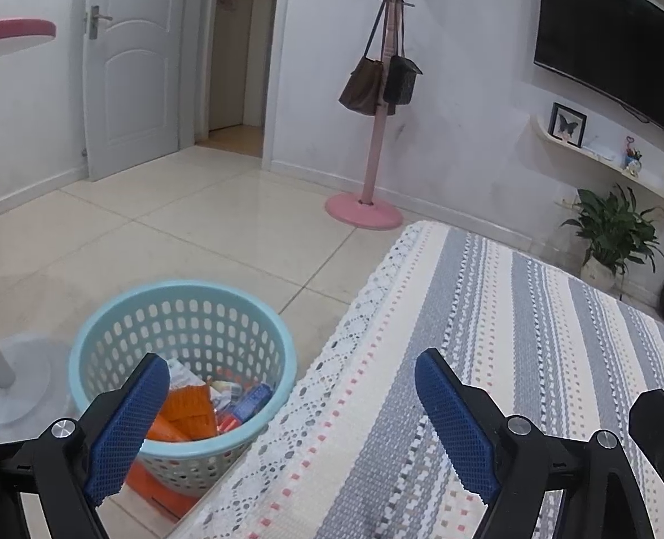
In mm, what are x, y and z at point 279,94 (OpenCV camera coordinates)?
(-274, -979, 1751)

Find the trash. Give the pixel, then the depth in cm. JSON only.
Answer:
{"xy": [207, 403], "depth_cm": 40.3}

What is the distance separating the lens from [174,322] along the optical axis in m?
0.47

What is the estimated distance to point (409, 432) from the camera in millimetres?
249

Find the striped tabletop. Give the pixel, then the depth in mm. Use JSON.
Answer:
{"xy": [490, 341], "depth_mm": 359}

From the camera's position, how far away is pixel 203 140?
2485 mm

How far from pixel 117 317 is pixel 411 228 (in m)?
0.48

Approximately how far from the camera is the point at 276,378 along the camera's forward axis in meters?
0.42

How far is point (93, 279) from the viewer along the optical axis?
910 mm

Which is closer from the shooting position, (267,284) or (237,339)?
(237,339)

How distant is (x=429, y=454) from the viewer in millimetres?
233

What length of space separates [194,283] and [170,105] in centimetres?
206.1

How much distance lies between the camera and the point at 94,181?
5.111 feet

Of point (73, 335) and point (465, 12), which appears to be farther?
point (465, 12)

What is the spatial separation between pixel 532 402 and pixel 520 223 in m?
1.54

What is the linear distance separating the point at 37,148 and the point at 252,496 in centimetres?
194.5

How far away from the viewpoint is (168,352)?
19.29 inches

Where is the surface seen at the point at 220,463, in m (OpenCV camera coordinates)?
(-0.120, 0.221, 0.335)

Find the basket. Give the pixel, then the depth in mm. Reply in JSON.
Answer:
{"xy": [180, 302], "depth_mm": 465}

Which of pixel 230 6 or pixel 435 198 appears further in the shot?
pixel 230 6
